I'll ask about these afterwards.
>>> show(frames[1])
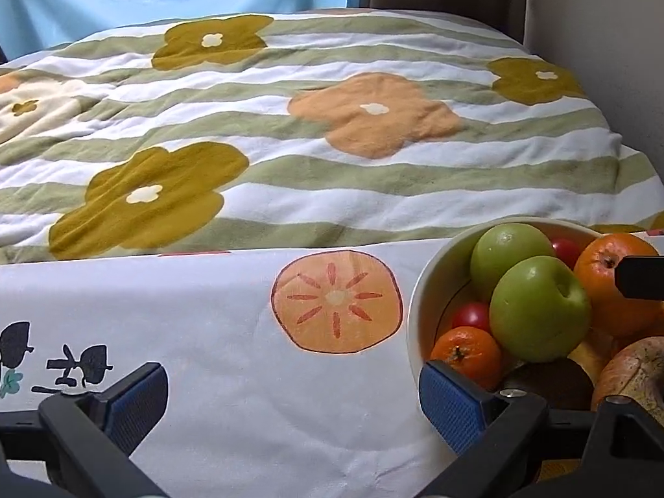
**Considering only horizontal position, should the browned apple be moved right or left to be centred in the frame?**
left

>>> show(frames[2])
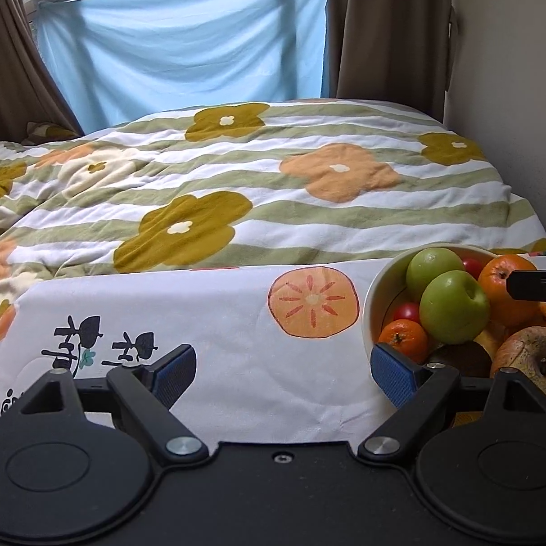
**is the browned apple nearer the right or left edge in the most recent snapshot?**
right

